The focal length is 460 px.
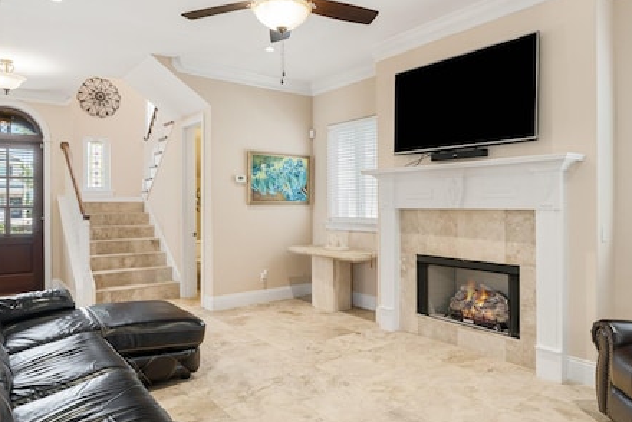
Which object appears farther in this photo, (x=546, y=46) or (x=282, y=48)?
(x=282, y=48)

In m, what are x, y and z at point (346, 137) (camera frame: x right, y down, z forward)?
(0.40, -0.95, 5.92)

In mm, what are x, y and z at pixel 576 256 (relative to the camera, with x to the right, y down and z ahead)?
(1887, 327, 3353)

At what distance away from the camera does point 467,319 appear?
4201mm

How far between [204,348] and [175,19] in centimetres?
295

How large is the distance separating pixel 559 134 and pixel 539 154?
20 cm

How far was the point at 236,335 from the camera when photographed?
452 cm

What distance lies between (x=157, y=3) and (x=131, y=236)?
3915 mm

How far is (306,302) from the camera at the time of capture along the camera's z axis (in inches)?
236

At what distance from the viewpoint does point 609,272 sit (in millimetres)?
3402

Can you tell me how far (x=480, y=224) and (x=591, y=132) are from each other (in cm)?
110

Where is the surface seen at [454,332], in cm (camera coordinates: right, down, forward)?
(125, 109, 418)

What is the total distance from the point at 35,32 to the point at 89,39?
0.47 metres

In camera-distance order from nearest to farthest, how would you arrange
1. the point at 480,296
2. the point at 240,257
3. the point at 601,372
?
1. the point at 601,372
2. the point at 480,296
3. the point at 240,257

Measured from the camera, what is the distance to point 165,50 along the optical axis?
4.99 m

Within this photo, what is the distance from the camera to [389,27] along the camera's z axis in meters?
4.34

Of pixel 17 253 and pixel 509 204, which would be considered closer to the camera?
pixel 509 204

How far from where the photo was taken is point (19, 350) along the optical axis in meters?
2.73

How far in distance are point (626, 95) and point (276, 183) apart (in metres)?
3.90

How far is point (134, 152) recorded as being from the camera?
8.55 m

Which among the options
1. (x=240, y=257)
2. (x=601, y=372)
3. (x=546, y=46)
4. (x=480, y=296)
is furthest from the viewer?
(x=240, y=257)

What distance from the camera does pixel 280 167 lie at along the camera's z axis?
6.09 meters

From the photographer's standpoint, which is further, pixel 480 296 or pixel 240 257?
pixel 240 257
